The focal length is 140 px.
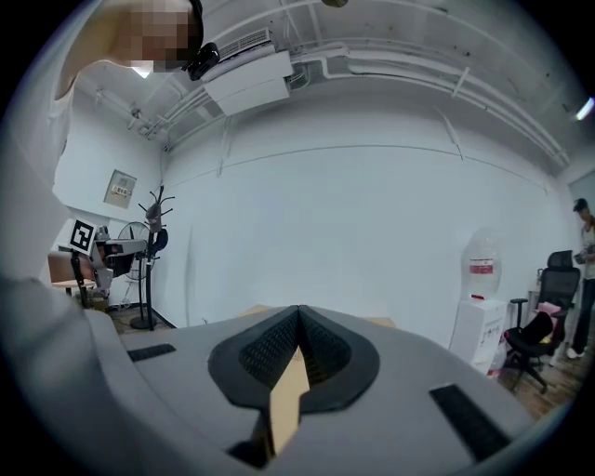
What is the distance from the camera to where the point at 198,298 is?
50.14 inches

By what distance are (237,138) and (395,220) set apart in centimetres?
196.3

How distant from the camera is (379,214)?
0.955 meters

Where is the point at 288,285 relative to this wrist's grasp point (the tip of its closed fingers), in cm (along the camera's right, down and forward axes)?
(-7.7, 32.8, 93.7)

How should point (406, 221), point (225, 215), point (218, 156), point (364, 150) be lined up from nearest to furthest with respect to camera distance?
point (406, 221)
point (364, 150)
point (225, 215)
point (218, 156)

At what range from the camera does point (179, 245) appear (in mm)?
1471

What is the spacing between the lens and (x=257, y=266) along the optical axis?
3.732 ft

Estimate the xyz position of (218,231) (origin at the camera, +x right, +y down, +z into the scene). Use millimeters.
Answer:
(-815, -44, 1308)

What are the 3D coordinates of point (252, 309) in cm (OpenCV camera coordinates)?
(-35.5, 54.8, 96.1)

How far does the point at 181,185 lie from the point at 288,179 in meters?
1.751

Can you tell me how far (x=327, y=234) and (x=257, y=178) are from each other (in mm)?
868

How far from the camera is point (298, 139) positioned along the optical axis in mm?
1246

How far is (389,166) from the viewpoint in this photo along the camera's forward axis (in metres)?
0.984

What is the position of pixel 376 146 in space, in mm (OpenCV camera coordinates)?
(680, -801, 1038)

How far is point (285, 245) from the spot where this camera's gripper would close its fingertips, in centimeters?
99.8

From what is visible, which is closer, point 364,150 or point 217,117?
point 364,150

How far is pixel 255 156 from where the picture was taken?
135.1 cm

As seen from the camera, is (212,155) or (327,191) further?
(212,155)

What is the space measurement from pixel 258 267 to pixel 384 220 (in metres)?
1.049

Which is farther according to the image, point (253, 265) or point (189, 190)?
point (189, 190)

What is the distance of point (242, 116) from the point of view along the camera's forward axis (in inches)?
62.70

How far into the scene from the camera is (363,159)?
1048 millimetres

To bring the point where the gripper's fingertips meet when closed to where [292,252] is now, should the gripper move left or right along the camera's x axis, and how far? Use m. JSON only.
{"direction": "left", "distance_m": 0.049}

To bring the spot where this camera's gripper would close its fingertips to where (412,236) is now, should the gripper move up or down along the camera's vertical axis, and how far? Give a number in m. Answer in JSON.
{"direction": "up", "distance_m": 0.051}

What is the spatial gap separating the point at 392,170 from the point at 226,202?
5.184 feet

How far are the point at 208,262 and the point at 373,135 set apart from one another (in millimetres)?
2043

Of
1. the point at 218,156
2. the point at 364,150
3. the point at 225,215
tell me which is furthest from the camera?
the point at 218,156
